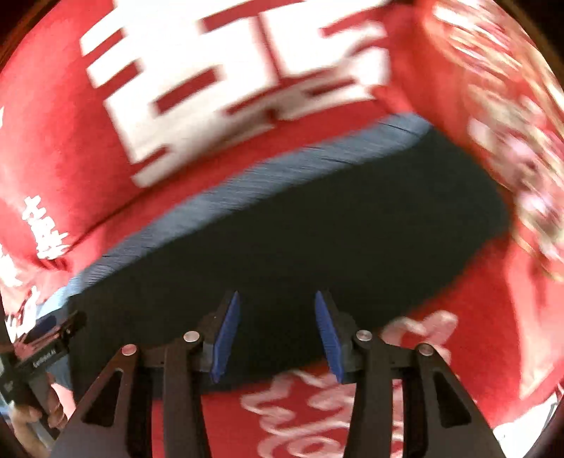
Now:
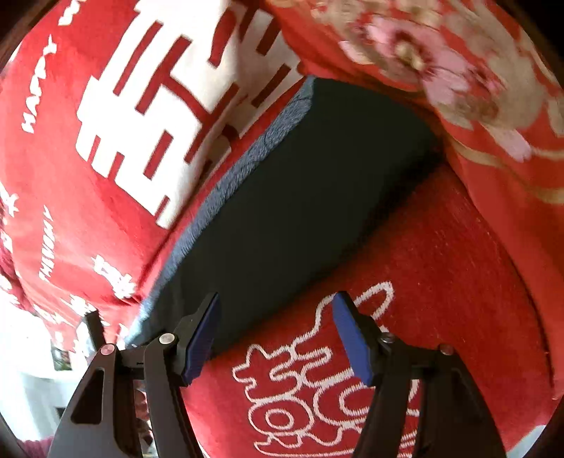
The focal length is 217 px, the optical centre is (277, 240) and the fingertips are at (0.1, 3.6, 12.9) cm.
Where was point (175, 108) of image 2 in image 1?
[246, 50]
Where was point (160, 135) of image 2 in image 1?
[206, 69]
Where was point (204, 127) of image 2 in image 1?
[273, 89]
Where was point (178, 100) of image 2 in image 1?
[255, 44]
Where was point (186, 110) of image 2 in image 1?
[258, 59]
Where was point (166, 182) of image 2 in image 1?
[177, 129]
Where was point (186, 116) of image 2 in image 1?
[255, 66]
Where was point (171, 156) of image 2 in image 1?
[203, 100]
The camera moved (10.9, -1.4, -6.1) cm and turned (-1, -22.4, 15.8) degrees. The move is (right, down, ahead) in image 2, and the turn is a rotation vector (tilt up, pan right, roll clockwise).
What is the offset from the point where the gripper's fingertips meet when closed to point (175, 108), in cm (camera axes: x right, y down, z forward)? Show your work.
In image 1: (246, 50)
Lens distortion: large, but it mostly cancels out here
Without the rotation = (246, 50) rotated by (1, 22.4, -15.8) degrees = (280, 52)
Shift in x = 280 - 175 = 105 px
Pixels from centre = 280 - 277 = 3 px
Depth = (focal length * move right - pixels from centre * move ahead) / shift = (217 * 10.9 - 3 * (-6.1)) / 105 = (2365.3 - (-18.3)) / 105 = 2383.6 / 105 = 22.7 cm
Right of the camera: about -13.8 cm
Down from the camera: about -17.8 cm
From the fingertips = (right, down, depth) - fingertips = (-13.8, -17.8, 22.7) - (0.1, 3.6, 12.9) = (-13.9, -21.4, 9.8) cm
Would the fingertips close on that exact spot? no
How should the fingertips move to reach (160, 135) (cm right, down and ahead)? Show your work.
In image 1: (206, 69)
Lens distortion: large, but it mostly cancels out here
Without the rotation = (206, 69) rotated by (1, 22.4, -15.8) degrees = (251, 90)
Shift in x = 251 - 160 = 91 px
Pixels from centre = 251 - 277 = -26 px
Depth = (focal length * move right - pixels from centre * move ahead) / shift = (217 * 10.9 - (-26) * (-6.1)) / 91 = (2365.3 - 158.6) / 91 = 2206.7 / 91 = 24.2 cm
Right of the camera: about -16.1 cm
Down from the camera: about -14.4 cm
From the fingertips = (right, down, depth) - fingertips = (-16.1, -14.4, 24.2) - (0.1, 3.6, 12.9) = (-16.2, -18.0, 11.3) cm
Would the fingertips close on that exact spot? no
